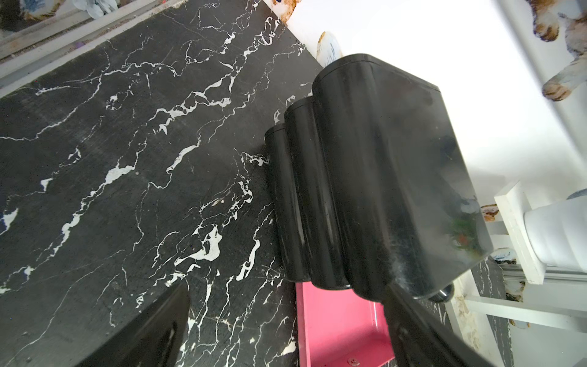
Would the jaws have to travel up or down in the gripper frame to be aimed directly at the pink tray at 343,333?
down
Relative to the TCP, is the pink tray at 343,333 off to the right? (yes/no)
yes
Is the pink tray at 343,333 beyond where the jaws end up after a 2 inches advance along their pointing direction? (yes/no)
yes
